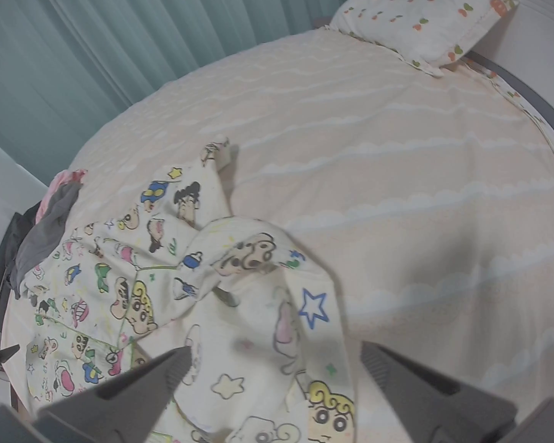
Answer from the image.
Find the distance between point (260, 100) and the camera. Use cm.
34.1 centimetres

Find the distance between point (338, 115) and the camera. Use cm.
25.6 centimetres

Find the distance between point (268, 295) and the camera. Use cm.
13.3 centimetres

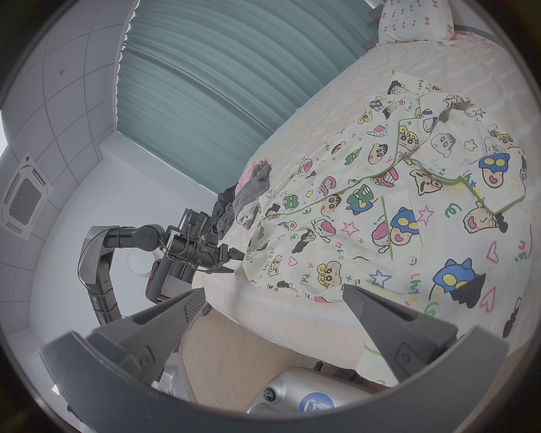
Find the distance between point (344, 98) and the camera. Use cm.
44.8 centimetres

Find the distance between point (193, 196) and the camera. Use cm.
252.8 centimetres

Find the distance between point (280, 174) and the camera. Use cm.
57.0 centimetres

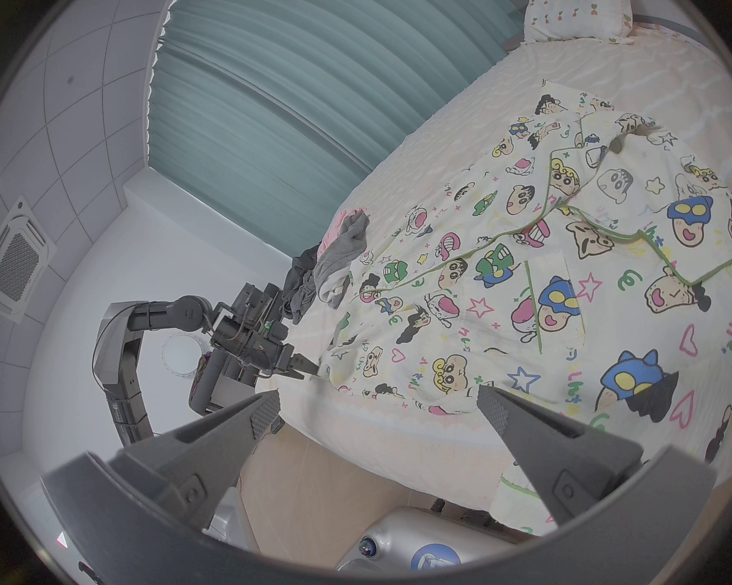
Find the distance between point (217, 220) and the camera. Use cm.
228.4 centimetres

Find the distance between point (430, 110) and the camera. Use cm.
109.7 centimetres

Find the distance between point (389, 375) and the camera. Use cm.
26.5 centimetres

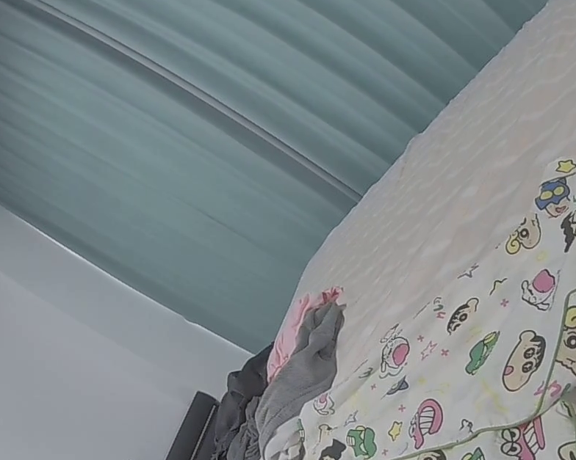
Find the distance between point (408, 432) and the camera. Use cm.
32.6 centimetres

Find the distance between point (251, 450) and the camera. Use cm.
78.1 centimetres

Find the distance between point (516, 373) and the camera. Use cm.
24.7 centimetres

